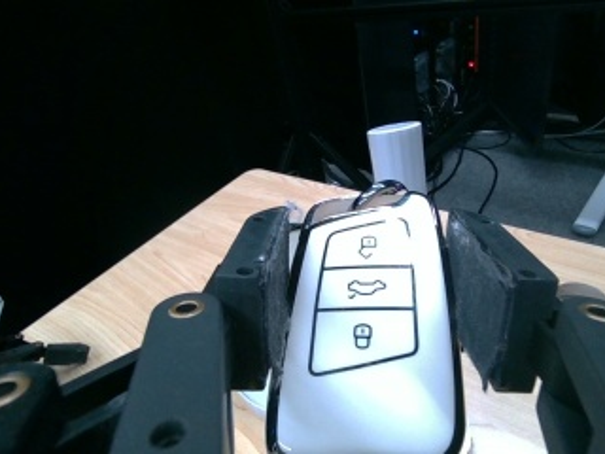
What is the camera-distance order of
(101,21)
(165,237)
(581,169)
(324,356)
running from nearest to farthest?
(324,356), (165,237), (101,21), (581,169)

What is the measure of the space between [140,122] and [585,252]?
1152mm

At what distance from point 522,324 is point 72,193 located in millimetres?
1228

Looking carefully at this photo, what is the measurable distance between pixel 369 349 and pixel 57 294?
126.0 cm

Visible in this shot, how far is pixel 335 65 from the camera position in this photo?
1.351 metres

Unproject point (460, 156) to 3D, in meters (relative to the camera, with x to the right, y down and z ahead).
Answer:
(0.735, -0.330, 1.858)

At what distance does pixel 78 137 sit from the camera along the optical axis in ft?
3.587

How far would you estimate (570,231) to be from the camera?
4.335 ft

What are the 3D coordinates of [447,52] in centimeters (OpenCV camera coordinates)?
(64.8, -78.3, 178.7)

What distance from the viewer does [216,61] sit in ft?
4.443

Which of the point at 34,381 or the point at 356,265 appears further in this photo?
the point at 356,265

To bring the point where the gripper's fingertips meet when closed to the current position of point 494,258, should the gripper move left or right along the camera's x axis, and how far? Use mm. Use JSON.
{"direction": "right", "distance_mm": 20}

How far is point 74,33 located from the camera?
1029 mm

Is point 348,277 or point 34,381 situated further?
point 348,277

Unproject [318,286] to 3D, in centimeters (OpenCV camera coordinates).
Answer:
(0.4, 1.4, 9.8)

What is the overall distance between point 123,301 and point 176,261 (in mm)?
83

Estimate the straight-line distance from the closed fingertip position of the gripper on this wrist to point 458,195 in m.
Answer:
1.649

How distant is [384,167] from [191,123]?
128.4 centimetres

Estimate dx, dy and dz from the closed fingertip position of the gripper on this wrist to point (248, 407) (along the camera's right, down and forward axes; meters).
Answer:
(-0.065, 0.155, 0.260)

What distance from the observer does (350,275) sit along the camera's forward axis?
0.098 metres

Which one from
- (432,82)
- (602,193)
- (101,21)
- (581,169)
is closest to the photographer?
(101,21)

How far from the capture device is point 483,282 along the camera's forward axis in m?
0.081

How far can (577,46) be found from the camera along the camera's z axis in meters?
1.698

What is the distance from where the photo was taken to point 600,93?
164.2 centimetres

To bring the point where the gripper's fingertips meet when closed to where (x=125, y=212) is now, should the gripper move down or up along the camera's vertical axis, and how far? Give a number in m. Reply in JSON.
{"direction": "up", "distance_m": 0.048}

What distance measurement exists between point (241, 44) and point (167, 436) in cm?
151.3

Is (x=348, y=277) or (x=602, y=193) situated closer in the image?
(x=348, y=277)
